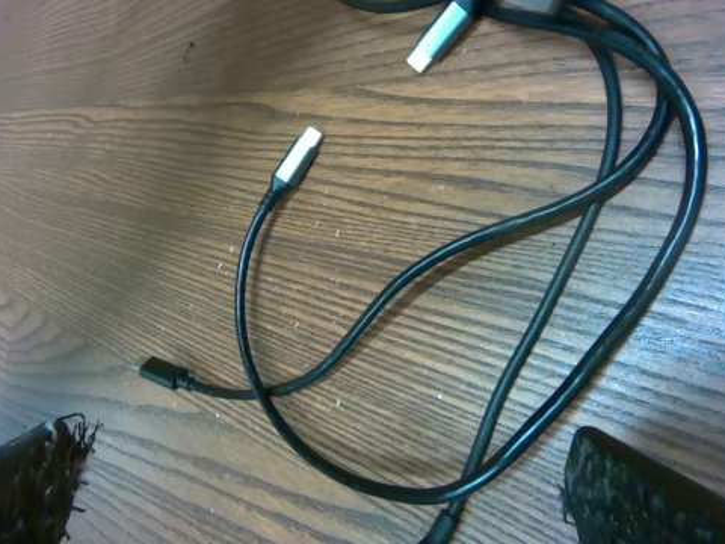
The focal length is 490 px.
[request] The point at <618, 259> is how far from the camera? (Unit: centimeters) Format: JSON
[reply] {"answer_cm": 15.2}
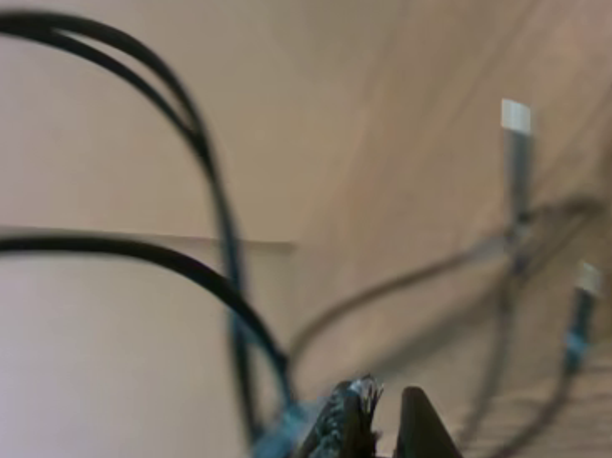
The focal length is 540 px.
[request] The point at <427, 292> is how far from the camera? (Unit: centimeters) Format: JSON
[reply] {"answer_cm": 45.3}
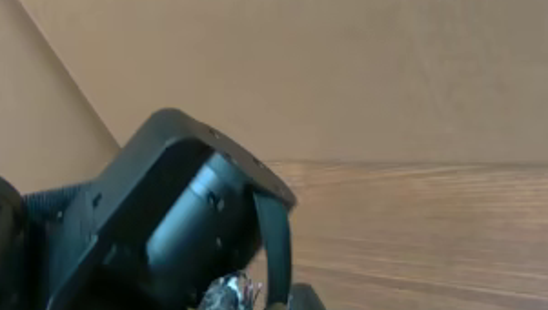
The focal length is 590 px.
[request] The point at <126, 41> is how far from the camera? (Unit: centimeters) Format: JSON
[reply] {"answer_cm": 87.5}
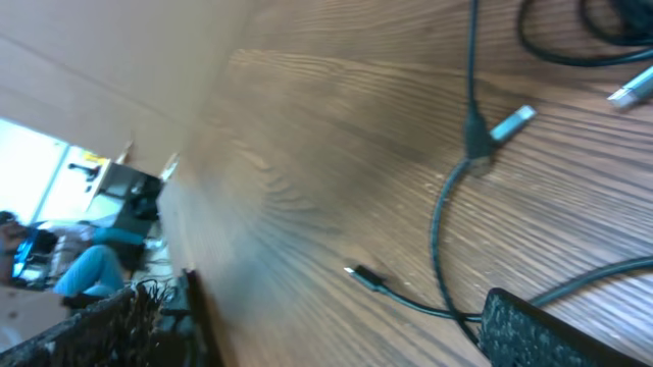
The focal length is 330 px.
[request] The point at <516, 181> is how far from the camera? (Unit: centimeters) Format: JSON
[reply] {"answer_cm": 20.2}
